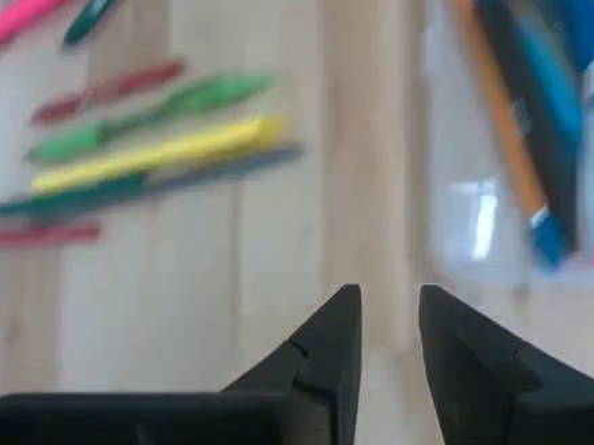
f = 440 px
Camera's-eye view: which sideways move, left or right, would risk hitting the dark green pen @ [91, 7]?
left

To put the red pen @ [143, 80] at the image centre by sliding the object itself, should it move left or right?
right

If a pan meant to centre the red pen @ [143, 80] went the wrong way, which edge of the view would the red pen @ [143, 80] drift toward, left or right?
left

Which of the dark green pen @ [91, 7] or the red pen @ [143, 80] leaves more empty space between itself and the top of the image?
the red pen

